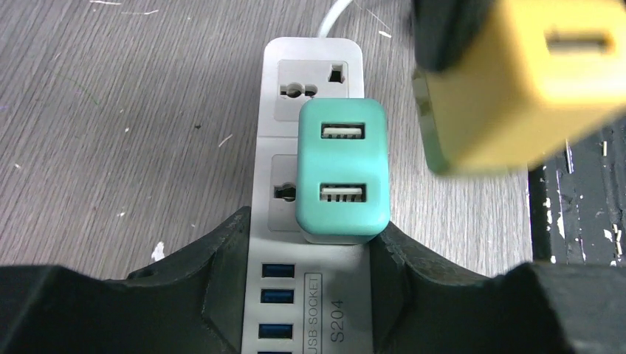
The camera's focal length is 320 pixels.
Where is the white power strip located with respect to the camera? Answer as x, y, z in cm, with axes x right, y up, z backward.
0.0, 4.8, -13.5
